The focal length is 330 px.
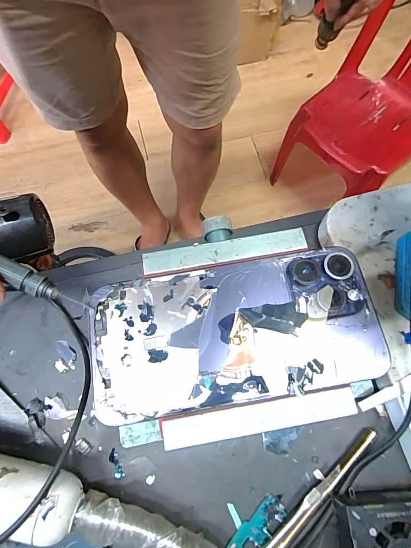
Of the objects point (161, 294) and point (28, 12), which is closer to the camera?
point (161, 294)

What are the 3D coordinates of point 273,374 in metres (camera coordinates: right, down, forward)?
(0.036, 0.054, 0.175)

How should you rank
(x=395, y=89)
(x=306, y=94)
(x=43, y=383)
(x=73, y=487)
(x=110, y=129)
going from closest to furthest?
(x=73, y=487) < (x=43, y=383) < (x=110, y=129) < (x=395, y=89) < (x=306, y=94)

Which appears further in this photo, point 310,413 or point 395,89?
point 395,89

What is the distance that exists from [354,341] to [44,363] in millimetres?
216

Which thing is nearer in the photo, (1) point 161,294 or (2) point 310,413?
(2) point 310,413

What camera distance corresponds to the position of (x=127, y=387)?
174 mm

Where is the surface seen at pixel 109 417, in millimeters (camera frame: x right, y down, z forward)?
(-49, 74, 169)

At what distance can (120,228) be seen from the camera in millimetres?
1127

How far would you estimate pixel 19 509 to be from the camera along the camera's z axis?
178 millimetres

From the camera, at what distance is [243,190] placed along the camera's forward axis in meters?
1.152

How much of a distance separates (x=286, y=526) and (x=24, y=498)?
6.17 inches

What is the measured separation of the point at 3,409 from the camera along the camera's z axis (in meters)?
0.235

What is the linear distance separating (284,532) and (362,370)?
12.0 centimetres

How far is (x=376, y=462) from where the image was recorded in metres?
0.220

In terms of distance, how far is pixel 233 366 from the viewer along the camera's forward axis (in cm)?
17.6

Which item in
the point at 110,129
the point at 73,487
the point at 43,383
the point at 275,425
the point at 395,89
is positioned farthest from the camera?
the point at 395,89

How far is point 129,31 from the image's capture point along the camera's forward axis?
48.5cm

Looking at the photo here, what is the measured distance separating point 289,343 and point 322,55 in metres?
1.521

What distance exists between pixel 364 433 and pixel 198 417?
0.128m

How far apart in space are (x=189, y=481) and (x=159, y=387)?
94 mm

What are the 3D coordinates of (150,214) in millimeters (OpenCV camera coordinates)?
(-167, -178, 988)

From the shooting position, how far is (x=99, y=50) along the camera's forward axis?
0.524m
